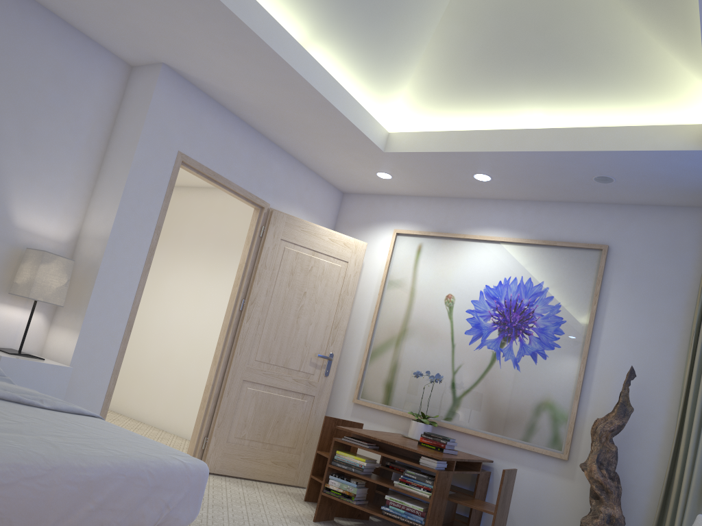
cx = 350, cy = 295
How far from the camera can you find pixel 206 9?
9.88 feet

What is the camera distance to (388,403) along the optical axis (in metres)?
4.69

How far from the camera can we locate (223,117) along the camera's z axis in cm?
418

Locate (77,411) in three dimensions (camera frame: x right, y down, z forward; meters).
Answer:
(-1.08, 0.46, 2.39)

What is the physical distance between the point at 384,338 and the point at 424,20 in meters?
2.35

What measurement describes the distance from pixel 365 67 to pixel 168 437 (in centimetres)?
366

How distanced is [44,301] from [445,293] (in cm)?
275

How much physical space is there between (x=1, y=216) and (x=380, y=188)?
2.80m

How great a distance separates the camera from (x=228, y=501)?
3.74 meters

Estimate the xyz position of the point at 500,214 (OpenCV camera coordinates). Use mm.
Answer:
(1132, -620, 4608)

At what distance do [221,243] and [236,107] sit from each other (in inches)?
85.9

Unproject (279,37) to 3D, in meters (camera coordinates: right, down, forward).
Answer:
(-0.39, -1.39, 3.27)

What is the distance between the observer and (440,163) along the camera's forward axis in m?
4.22

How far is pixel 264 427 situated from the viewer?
4.58 meters

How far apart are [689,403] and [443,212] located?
87.9 inches

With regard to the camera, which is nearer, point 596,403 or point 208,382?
point 596,403

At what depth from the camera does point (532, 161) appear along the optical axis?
12.6ft

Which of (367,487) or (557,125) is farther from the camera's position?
(367,487)

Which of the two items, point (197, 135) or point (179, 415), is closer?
point (197, 135)

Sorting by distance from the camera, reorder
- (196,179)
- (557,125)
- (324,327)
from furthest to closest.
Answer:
(196,179) → (324,327) → (557,125)

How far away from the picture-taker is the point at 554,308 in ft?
13.8

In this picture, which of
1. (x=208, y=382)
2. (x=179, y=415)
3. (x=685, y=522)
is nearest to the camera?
(x=685, y=522)

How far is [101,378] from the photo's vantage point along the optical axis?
364 centimetres
